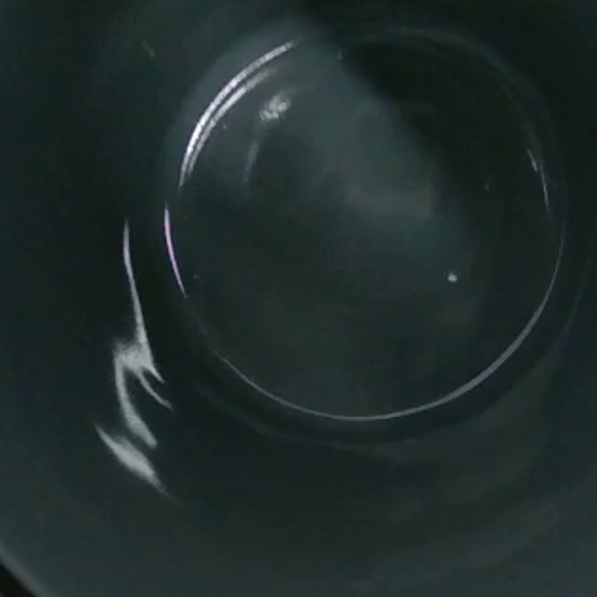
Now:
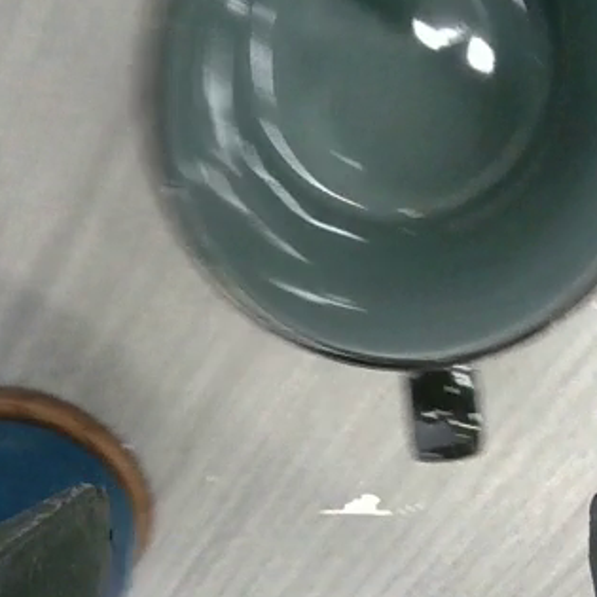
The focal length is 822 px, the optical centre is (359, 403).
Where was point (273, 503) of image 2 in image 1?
out of view
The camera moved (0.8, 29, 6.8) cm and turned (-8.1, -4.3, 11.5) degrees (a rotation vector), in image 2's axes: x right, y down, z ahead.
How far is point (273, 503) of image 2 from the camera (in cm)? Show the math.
In image 1: out of view, so can't triangulate
Estimated depth ≈ 28.9 cm
